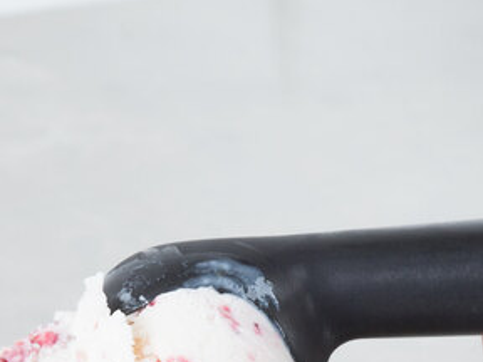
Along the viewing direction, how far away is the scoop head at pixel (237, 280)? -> ~53 centimeters.
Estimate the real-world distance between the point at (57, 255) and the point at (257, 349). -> ~27 centimeters.
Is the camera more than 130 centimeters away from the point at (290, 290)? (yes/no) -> No.
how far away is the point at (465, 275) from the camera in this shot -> ~54 centimeters.
